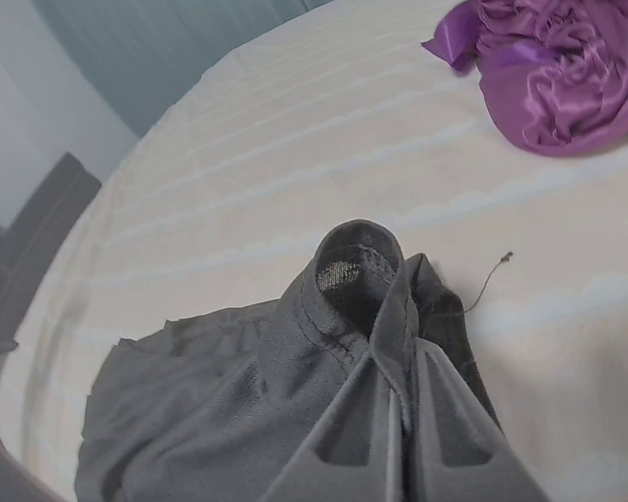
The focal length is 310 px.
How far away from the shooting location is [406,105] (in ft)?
0.866

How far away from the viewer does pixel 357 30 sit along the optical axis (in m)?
0.498

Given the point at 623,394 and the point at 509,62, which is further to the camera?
the point at 509,62

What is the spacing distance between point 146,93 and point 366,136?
2.136m

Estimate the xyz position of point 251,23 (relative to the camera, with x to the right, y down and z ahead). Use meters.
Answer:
(-0.381, -1.113, 1.324)

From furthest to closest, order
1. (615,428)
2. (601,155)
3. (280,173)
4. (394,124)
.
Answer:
(280,173), (394,124), (601,155), (615,428)

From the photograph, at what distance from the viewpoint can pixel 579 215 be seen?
12.5cm

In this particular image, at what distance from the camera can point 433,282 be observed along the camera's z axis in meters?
0.148

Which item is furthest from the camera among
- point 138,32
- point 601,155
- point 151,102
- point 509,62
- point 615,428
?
point 151,102

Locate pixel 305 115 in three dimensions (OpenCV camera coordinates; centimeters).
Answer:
(-1.5, -16.4, 36.1)

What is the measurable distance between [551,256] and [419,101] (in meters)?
0.200

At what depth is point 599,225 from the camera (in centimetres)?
11.6

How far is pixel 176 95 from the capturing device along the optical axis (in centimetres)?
178.4

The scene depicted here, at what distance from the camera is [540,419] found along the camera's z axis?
99 mm

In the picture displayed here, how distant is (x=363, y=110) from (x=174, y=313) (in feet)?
0.875

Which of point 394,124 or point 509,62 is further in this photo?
point 394,124

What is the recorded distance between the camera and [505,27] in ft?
0.575

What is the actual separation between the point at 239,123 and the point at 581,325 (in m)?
0.498

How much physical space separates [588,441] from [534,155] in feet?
0.539

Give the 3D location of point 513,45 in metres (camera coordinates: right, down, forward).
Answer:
(0.147, -0.155, 0.168)

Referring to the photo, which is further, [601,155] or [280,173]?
[280,173]

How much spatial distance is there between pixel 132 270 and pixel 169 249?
0.074 meters

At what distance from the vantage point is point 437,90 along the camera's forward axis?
0.252 meters
